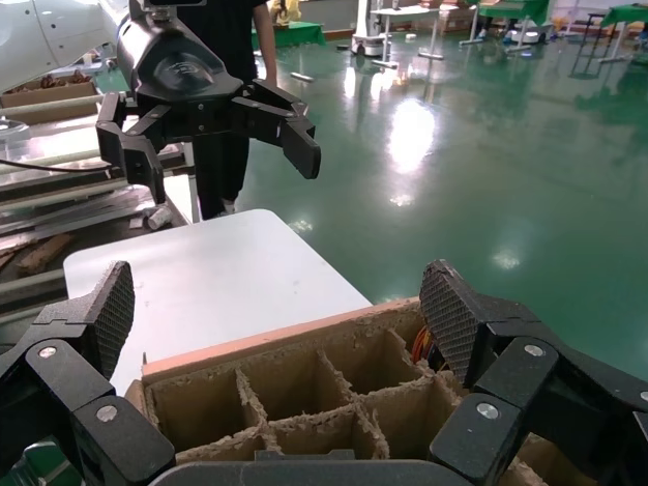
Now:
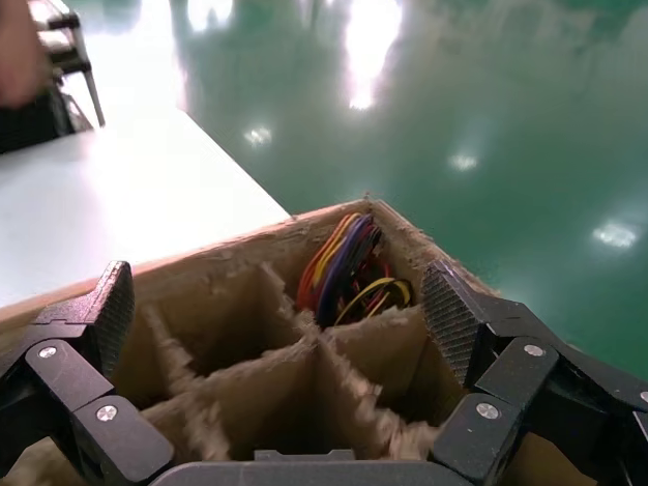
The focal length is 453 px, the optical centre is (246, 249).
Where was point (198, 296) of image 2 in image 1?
[338, 349]
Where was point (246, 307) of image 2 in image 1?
[367, 360]
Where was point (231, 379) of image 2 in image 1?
[375, 399]
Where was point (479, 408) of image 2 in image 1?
on the gripper
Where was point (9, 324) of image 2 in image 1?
[229, 356]
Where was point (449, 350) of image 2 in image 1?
on the gripper
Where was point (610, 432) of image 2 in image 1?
on the gripper
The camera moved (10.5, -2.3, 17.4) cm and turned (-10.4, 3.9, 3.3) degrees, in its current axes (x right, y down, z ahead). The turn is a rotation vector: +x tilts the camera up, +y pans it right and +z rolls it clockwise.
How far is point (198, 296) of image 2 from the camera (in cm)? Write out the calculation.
In image 1: (338, 349)
Lens distortion: small
Without the rotation = (338, 349) rotated by (10.4, -3.9, -3.3) degrees = (308, 260)
Shift in x = 308 - 198 = 110 px
Pixels from centre = 308 - 246 = 62 px
Depth = (focal length · move right - pixels from centre · move ahead) / shift = (453 · 10.5 - 62 · 17.4) / 110 = (4756.5 - 1078.8) / 110 = 3677.7 / 110 = 33.4 cm
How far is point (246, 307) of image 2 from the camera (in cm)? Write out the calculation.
In image 1: (367, 360)
Lens distortion: small
Without the rotation = (367, 360) rotated by (10.4, -3.9, -3.3) degrees = (335, 269)
Shift in x = 335 - 246 = 89 px
Pixels from centre = 335 - 246 = 89 px
Depth = (focal length · move right - pixels from centre · move ahead) / shift = (453 · 10.5 - 89 · 17.4) / 89 = (4756.5 - 1548.6) / 89 = 3207.9 / 89 = 36.0 cm
